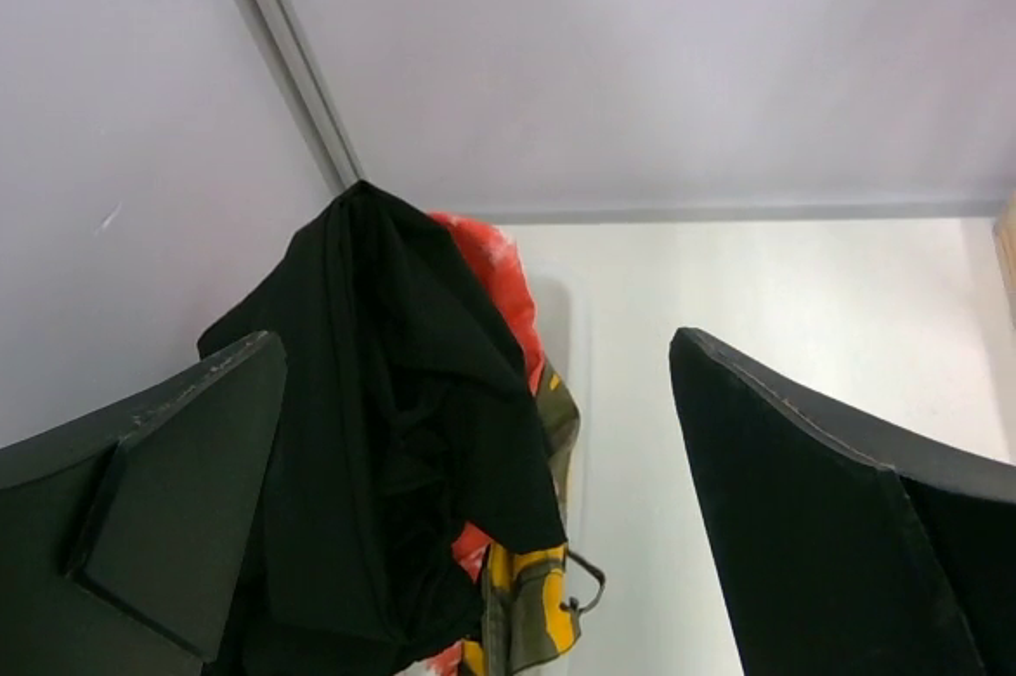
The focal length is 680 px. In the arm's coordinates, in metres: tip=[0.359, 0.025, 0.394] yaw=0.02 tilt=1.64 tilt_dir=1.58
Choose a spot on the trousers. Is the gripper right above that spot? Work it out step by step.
Trousers: at (375, 416)
Going straight down, the gripper lands at: (575, 647)
Gap right in the picture ≈ -0.076 m
Gap up in the picture ≈ 0.074 m
Picture right, in the arm's axes = (cos(yaw), sin(yaw)) = (cos(0.02), sin(0.02)) = (1.000, 0.020)
Picture up, in the arm's axes = (-sin(yaw), cos(yaw)) = (-0.020, 1.000)
Move = gap right × picture right + gap up × picture up = -0.076 × (1.000, 0.020) + 0.074 × (-0.020, 1.000) = (-0.077, 0.072) m
New position = tip + move = (0.359, 0.025) + (-0.077, 0.072) = (0.282, 0.097) m
Distance to move = √((-0.077)² + 0.072²) = 0.105 m
Lined up (within 0.02 m)? 0.105 ≥ 0.02, so no
